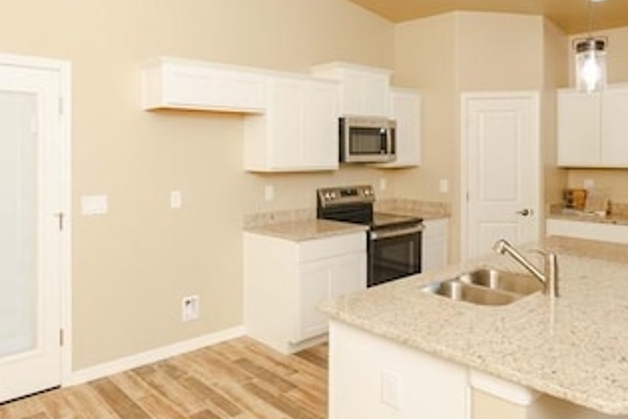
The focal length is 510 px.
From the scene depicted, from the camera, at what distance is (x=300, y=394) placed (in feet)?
11.1

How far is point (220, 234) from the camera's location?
4106 millimetres

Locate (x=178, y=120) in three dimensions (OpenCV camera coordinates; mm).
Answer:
(-1054, -685, 3718)

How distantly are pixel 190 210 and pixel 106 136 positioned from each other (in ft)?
2.88

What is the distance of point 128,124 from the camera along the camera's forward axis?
11.3 ft

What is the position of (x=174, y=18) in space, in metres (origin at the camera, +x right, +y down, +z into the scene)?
(-1.08, -1.45, 3.64)

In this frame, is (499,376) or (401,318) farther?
(401,318)

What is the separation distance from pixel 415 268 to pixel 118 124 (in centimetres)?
305

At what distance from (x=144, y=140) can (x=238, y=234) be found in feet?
3.78

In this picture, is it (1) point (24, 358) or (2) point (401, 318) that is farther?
(1) point (24, 358)

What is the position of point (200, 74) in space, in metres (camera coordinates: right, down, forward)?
(-0.84, -0.98, 3.51)

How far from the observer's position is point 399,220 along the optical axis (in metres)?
4.83

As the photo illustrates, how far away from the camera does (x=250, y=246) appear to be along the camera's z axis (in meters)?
4.24

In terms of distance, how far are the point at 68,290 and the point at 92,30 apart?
1.76 meters

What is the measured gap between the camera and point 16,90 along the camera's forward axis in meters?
2.91

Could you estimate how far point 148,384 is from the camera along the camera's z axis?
3.40 metres

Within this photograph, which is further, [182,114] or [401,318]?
[182,114]

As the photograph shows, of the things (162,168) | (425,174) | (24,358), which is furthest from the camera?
(425,174)

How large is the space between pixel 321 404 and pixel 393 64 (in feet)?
12.6

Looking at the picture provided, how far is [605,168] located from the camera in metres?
5.59

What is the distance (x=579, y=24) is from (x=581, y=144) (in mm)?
1283

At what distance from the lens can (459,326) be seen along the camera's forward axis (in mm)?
1928

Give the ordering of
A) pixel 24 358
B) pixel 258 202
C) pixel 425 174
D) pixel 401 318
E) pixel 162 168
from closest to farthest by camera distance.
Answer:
pixel 401 318, pixel 24 358, pixel 162 168, pixel 258 202, pixel 425 174
